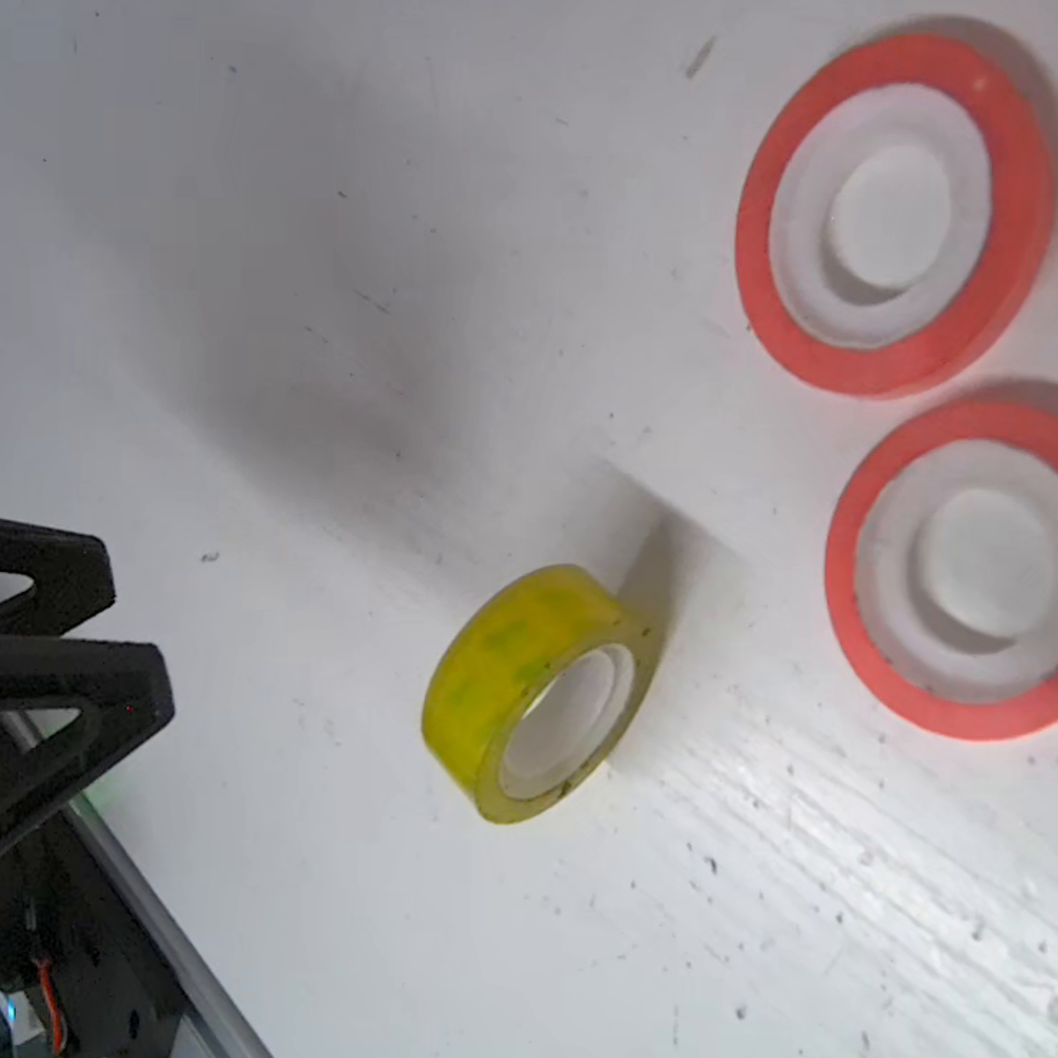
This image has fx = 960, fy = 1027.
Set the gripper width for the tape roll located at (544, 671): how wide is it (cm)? 4.3
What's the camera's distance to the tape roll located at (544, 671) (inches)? 6.7
